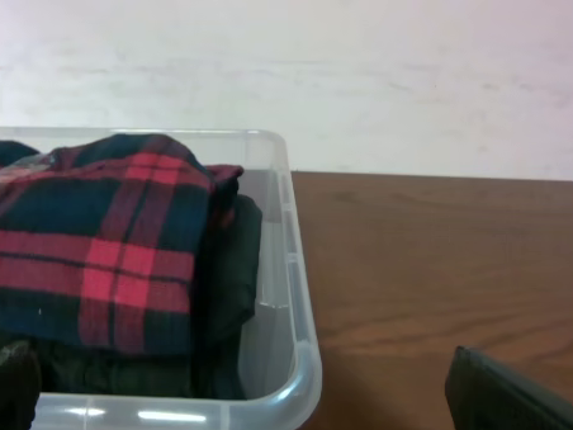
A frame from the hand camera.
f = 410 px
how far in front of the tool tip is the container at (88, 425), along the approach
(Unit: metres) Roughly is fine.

0.02 m.

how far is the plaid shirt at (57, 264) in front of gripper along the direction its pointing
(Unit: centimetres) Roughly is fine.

8 cm.

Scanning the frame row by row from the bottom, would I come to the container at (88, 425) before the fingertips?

Yes.

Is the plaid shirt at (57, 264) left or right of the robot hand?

Left.

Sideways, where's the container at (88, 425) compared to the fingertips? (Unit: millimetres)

Left by 49 mm.

